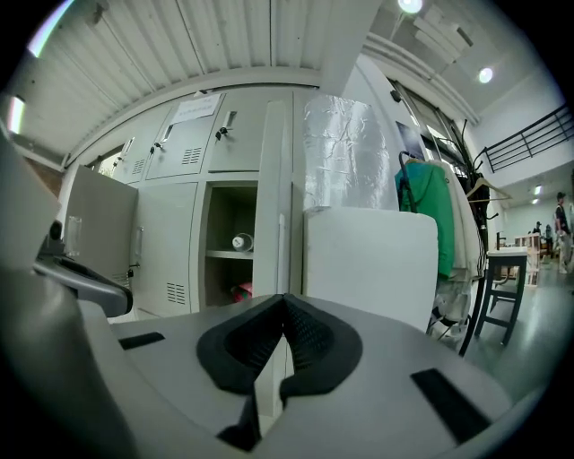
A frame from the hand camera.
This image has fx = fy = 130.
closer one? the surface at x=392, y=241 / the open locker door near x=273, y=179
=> the open locker door near x=273, y=179
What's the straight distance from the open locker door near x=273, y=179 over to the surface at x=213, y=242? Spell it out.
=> forty-one centimetres
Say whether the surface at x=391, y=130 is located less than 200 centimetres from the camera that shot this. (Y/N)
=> Y
